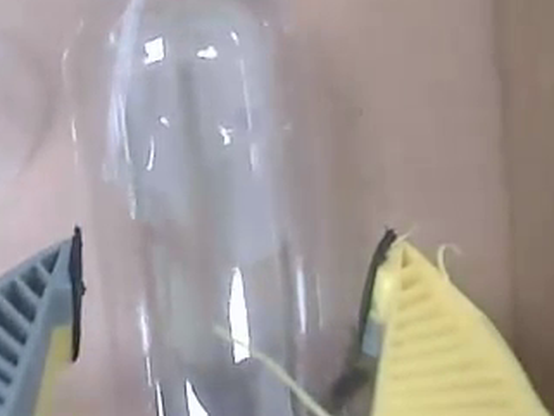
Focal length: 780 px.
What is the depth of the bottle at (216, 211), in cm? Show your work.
Actual size: about 4.1 cm
Endpoints: (93, 228), (294, 201)
Size in the image = sqrt((294 - 93)^2 + (228 - 201)^2) = 203 px
Distance = focal length * actual size / size in the image = 780 * 4.1 / 203 = 15.8 cm
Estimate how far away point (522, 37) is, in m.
0.14
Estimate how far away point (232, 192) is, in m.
0.15
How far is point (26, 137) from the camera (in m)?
0.16
